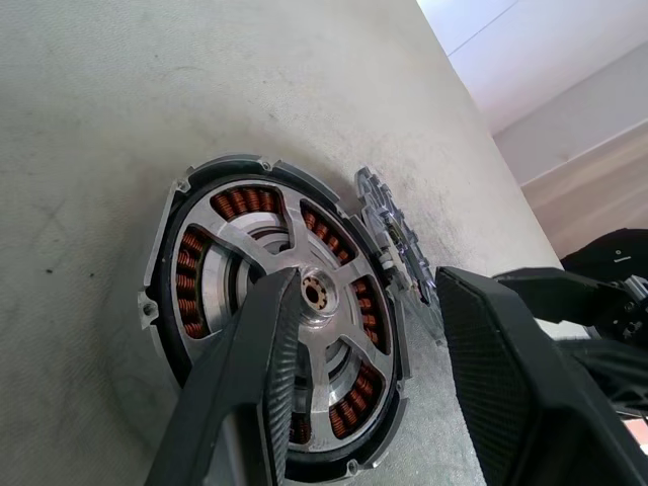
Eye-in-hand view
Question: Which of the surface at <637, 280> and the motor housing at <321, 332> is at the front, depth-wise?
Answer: motor housing at <321, 332>

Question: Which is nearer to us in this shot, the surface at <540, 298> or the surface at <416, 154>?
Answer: surface at <540, 298>

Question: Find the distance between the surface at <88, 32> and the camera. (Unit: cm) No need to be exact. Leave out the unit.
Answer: 13

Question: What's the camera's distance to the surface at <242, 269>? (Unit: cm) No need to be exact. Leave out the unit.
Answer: 12

